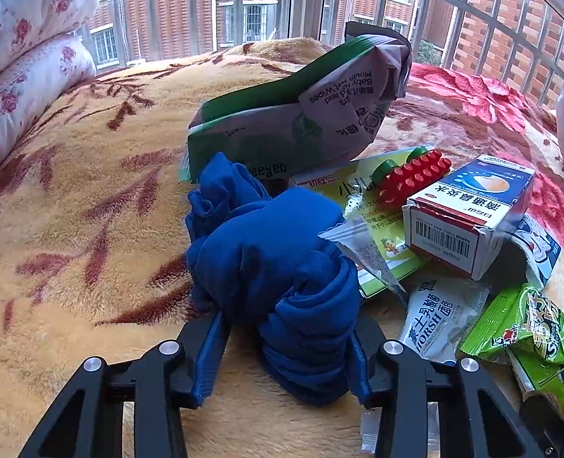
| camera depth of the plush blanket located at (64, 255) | 0.145 m |
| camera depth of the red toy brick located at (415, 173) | 0.149 m |
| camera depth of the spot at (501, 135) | 0.324 m |
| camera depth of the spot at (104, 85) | 0.324 m |
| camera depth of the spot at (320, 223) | 0.090 m |
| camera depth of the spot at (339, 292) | 0.079 m |
